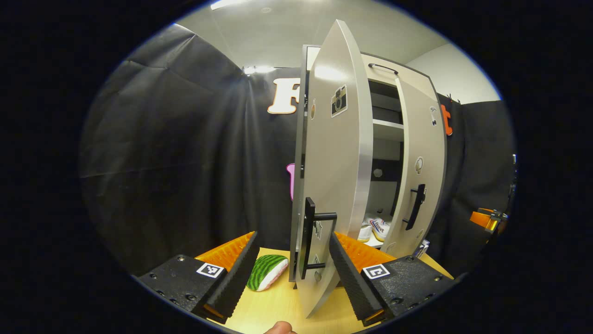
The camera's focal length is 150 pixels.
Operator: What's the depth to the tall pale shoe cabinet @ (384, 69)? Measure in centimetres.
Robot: 32.8
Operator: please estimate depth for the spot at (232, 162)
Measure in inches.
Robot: 28.5
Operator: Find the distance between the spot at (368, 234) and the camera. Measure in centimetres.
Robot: 44.1
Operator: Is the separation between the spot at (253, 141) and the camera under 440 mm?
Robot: No.
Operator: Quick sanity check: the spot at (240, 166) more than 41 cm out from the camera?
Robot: Yes.
